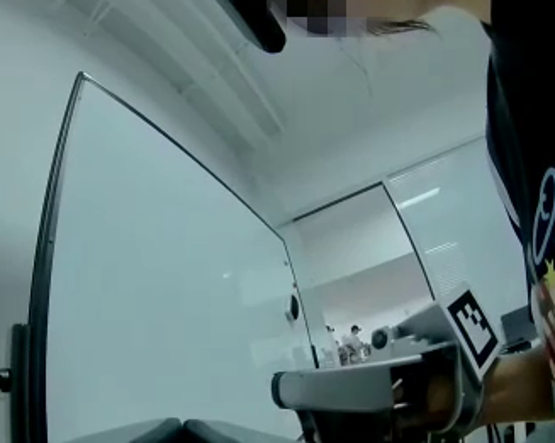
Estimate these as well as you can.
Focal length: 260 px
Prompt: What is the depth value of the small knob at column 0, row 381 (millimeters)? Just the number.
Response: 90

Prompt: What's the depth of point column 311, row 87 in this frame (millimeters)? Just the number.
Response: 2488

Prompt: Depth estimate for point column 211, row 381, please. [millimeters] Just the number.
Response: 355

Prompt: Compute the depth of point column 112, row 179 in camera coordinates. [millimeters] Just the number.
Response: 339

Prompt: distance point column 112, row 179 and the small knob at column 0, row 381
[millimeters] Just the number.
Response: 315

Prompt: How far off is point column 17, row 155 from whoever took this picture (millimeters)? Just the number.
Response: 444

